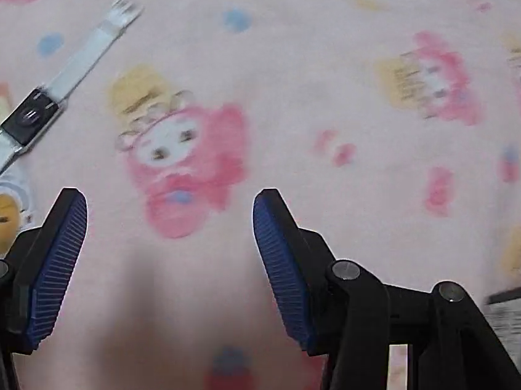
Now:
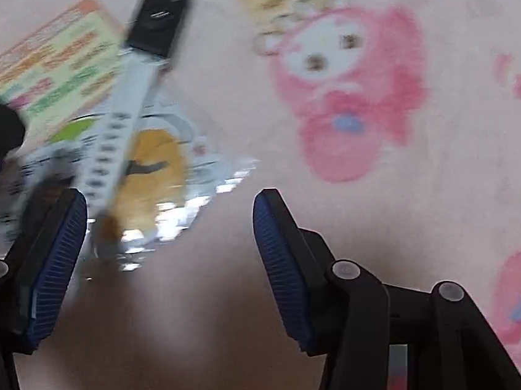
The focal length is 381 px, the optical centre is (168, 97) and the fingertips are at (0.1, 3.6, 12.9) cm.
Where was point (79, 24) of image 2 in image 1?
out of view
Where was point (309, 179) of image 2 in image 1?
[152, 238]
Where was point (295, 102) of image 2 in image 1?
[144, 183]
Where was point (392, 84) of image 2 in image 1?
[217, 166]
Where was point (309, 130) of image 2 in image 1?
[153, 202]
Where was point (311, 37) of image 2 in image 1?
[158, 134]
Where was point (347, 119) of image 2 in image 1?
[181, 193]
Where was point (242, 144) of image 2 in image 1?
[105, 213]
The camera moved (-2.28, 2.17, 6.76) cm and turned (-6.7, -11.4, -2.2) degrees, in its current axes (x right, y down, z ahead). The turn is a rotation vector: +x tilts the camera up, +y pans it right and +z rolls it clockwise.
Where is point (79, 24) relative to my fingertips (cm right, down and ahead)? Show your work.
In image 1: out of view, so can't triangulate
Depth by eye ≈ 17.3 cm
Right of the camera ≈ -4.2 cm
Down from the camera ≈ -3.4 cm
From the fingertips = (right, down, depth) - fingertips = (-4.2, -3.4, 17.3) - (0.1, 3.6, 12.9) = (-4.3, -7.0, 4.4) cm
Is that point where the fingertips would close? no
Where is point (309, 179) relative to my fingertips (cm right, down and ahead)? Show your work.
In image 1: (152, 238)
Lens distortion: too large to triangulate
Depth by eye ≈ 12.9 cm
Right of the camera ≈ 5.1 cm
Down from the camera ≈ 3.0 cm
From the fingertips = (right, down, depth) - fingertips = (5.1, 3.0, 12.9) - (0.1, 3.6, 12.9) = (5.0, -0.6, 0.0) cm
Is that point where the fingertips would close? maybe
